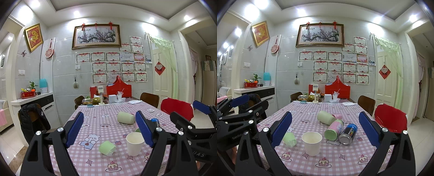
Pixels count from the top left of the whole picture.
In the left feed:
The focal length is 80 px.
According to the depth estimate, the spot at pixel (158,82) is 2.27 m from the camera.
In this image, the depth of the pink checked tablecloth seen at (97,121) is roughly 0.59 m.
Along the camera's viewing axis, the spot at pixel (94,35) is 1.38 m out.
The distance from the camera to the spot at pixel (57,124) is 1.36 m.
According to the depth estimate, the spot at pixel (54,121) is 1.29 m from the camera.
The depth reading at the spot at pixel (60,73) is 1.40 m.
